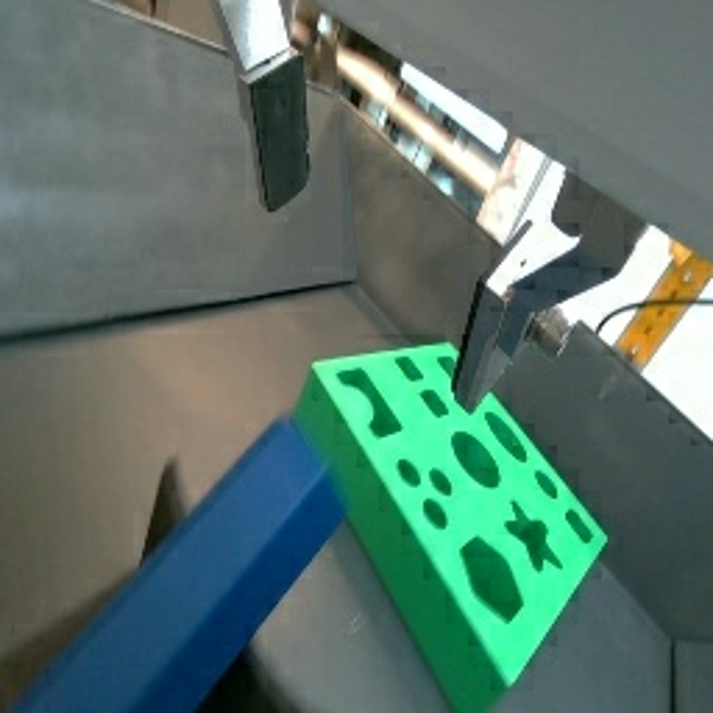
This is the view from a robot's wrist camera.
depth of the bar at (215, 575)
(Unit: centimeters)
around 17.0 centimetres
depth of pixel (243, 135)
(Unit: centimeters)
around 49.2 centimetres
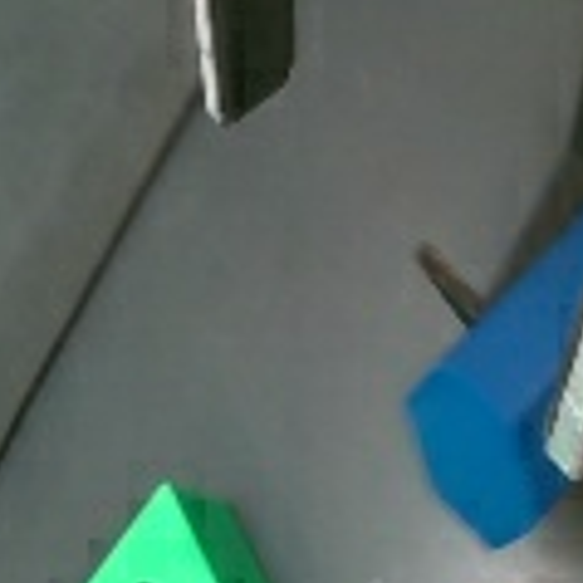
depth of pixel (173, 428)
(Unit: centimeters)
around 42.4 centimetres
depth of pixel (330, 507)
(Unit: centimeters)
around 36.6 centimetres
